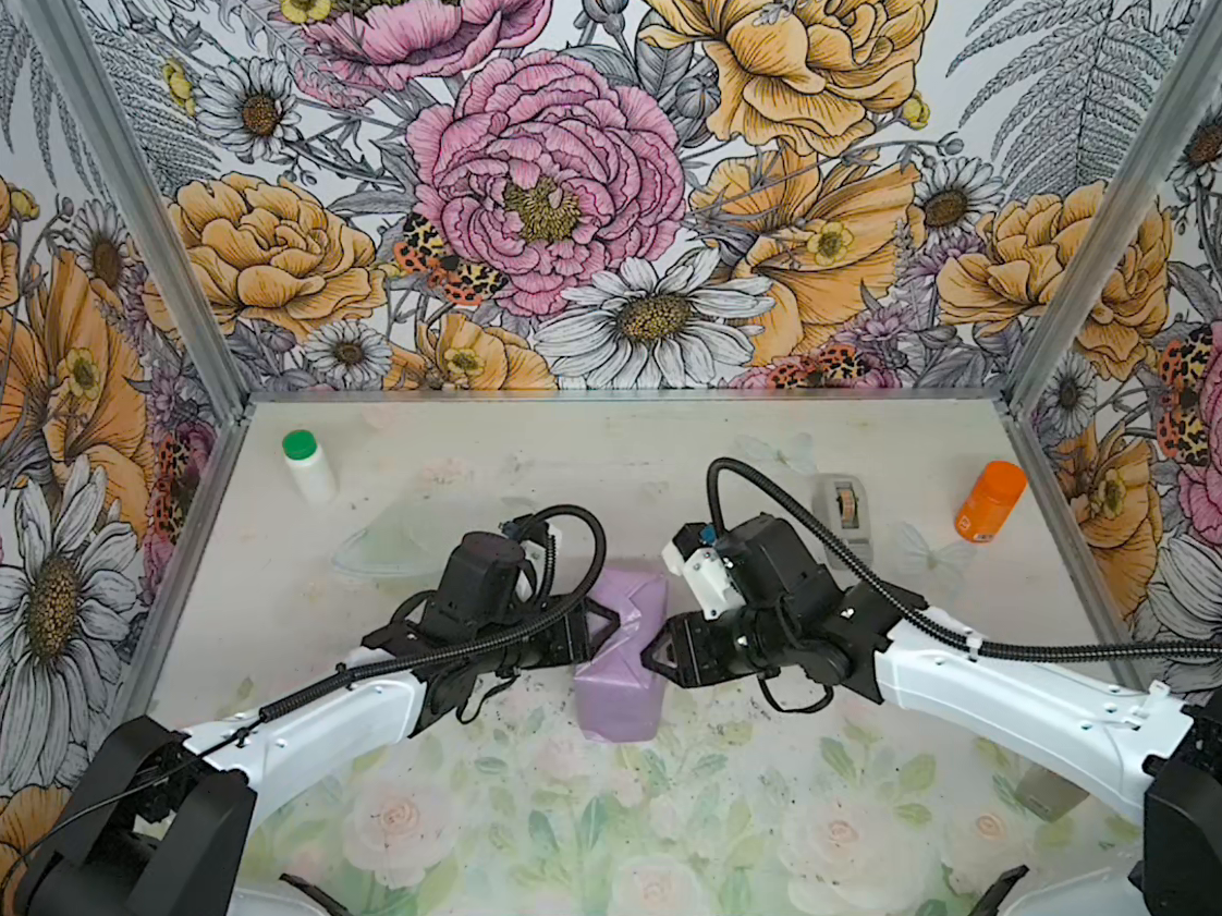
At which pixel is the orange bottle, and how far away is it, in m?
(999, 486), 1.011 m
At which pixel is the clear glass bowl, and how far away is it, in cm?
(410, 537), 108.5 cm
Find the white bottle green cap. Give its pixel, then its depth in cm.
(306, 461), 105.7 cm
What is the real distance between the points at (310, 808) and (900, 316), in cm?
98.9
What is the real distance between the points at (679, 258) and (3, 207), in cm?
75.2
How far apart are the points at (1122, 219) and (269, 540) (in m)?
1.161
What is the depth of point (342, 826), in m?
0.843
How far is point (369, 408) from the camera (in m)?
1.222
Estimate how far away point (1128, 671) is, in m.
1.004
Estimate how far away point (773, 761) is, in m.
0.896
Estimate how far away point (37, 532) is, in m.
0.843
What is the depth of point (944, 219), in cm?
107.5
